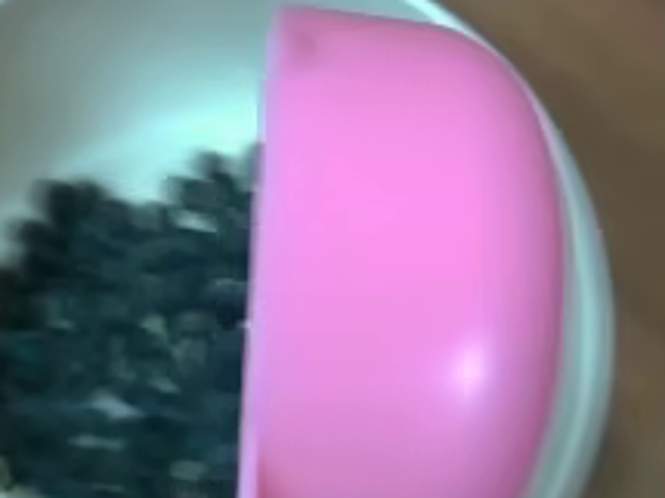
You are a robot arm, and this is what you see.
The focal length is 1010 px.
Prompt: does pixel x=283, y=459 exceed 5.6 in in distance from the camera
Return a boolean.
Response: false

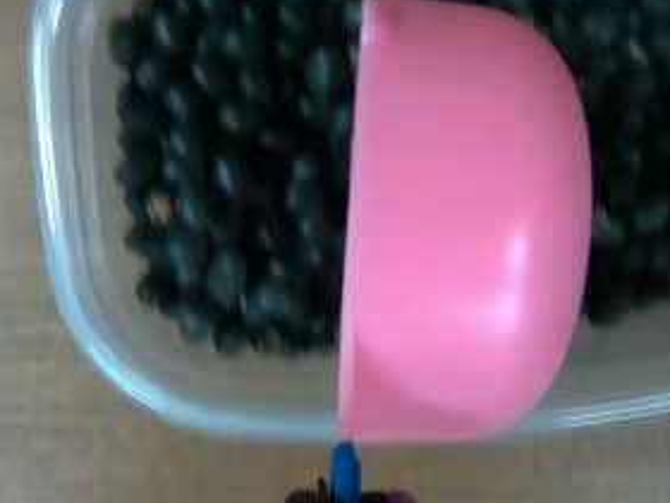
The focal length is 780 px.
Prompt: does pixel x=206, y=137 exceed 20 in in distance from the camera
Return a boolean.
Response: false

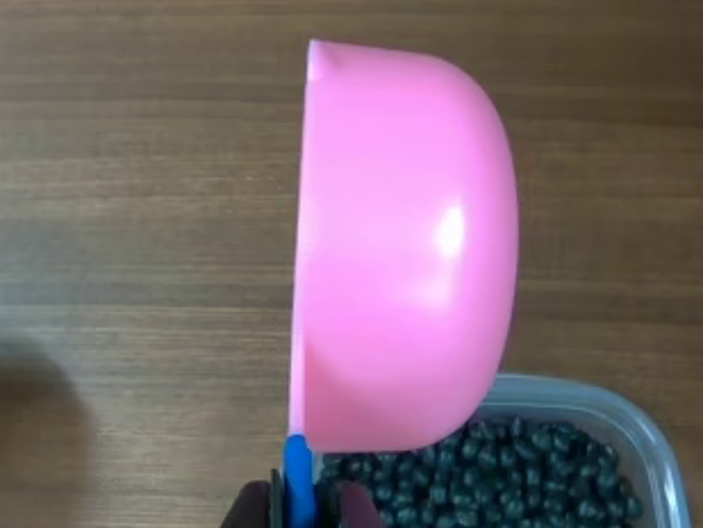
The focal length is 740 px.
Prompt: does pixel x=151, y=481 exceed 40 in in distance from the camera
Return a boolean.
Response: false

